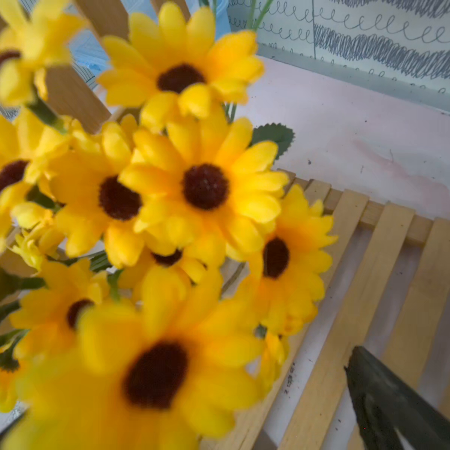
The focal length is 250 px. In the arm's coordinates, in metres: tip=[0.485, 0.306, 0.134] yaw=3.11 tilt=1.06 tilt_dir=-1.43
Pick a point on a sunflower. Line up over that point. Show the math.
Sunflower: pixel (151, 71)
Spot straight below the gripper: (265, 378)
Gap right in the picture ≈ -0.005 m
Gap up in the picture ≈ 0.076 m
Picture right, in the arm's axes = (cos(yaw), sin(yaw)) = (cos(3.11), sin(3.11)) = (-1.000, 0.032)
Picture up, in the arm's axes = (-sin(yaw), cos(yaw)) = (-0.032, -1.000)
Move = gap right × picture right + gap up × picture up = -0.005 × (-1.000, 0.032) + 0.076 × (-0.032, -1.000) = (0.003, -0.076) m
Goal = tip + move = (0.485, 0.306) + (0.003, -0.076) = (0.488, 0.230) m
Distance to move = √(0.003² + (-0.076)²) = 0.076 m
Already lined up (within 0.02 m)? 0.076 ≥ 0.02, so no
